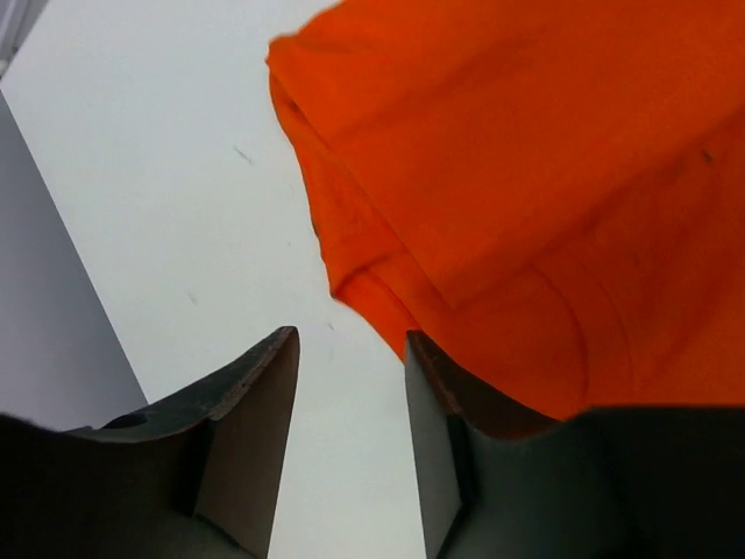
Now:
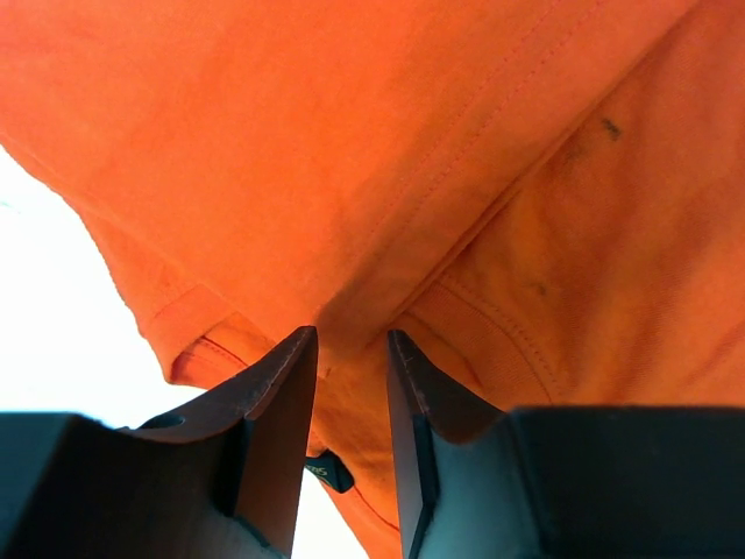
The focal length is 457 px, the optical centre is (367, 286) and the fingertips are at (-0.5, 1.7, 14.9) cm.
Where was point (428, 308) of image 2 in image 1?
[550, 264]
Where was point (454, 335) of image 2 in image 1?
[565, 287]
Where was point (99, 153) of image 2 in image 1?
[350, 119]
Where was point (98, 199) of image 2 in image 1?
[335, 149]
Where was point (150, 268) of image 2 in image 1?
[346, 208]
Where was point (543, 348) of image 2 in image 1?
[630, 306]
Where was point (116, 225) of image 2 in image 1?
[341, 169]
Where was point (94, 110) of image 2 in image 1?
[359, 92]
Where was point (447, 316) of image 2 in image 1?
[563, 272]
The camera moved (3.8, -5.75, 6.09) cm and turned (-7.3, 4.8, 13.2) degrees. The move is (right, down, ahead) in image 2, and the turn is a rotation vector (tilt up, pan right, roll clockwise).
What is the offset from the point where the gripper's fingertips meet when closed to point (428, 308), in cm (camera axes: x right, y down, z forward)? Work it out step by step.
Same point in image 1: (550, 264)
Lens distortion: small
Without the rotation = (550, 264) rotated by (7.3, -4.8, -13.2) degrees = (494, 170)
Parallax in y = 170 - 308 = -138 px
Pixels from centre = 170 - 286 = -116 px
Depth = (focal length * move down - pixels from centre * move ahead) / parallax = (457 * (-5.75) - (-116) * 6.09) / (-138) = (-2627.75 - (-706.44)) / (-138) = -1921.31 / (-138) = 13.9 cm
Right of the camera = (x - centre x) * depth / focal length = (428 - 367) * 13.9 / 457 = 1.9 cm
Down from the camera = (y - centre y) * depth / focal length = (308 - 286) * 13.9 / 457 = 0.7 cm
Offset = (right, down, depth) - fingertips = (1.9, 0.7, 13.9) - (-0.5, 1.7, 14.9) = (2.4, -1.0, -1.0) cm
If I closed now, would that point be between the fingertips? maybe
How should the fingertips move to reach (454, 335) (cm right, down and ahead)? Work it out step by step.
Same point in image 1: (565, 287)
Lens distortion: small
Without the rotation = (565, 287) rotated by (7.3, -4.8, -13.2) degrees = (512, 190)
Parallax in y = 190 - 335 = -145 px
Pixels from centre = 190 - 286 = -96 px
Depth = (focal length * move down - pixels from centre * move ahead) / parallax = (457 * (-5.75) - (-96) * 6.09) / (-145) = (-2627.75 - (-584.64)) / (-145) = -2043.11 / (-145) = 14.1 cm
Right of the camera = (x - centre x) * depth / focal length = (454 - 367) * 14.1 / 457 = 2.7 cm
Down from the camera = (y - centre y) * depth / focal length = (335 - 286) * 14.1 / 457 = 1.5 cm
Offset = (right, down, depth) - fingertips = (2.7, 1.5, 14.1) - (-0.5, 1.7, 14.9) = (3.2, -0.2, -0.8) cm
If I closed now, would that point be between the fingertips? maybe
